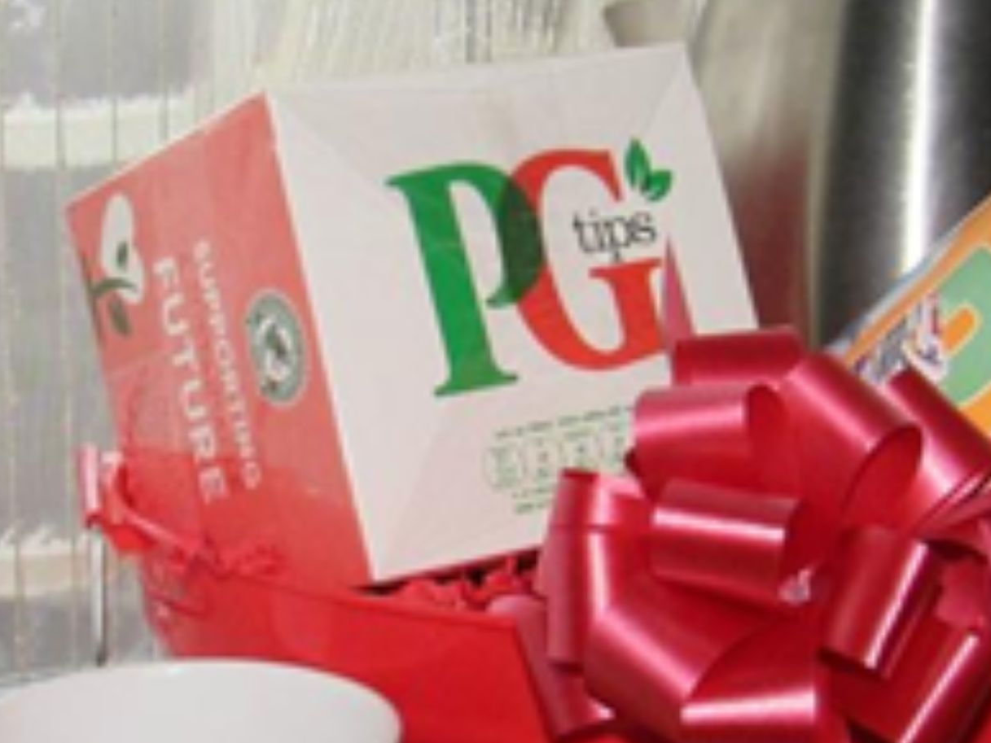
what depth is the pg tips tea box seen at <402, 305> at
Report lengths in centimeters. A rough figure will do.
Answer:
71 cm
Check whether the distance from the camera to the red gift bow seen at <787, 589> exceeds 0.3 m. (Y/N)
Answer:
Y
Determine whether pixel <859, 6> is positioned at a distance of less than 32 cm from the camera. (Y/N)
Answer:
N
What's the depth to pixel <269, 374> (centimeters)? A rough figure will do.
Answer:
72 cm
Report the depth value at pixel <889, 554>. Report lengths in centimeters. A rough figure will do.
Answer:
68 cm
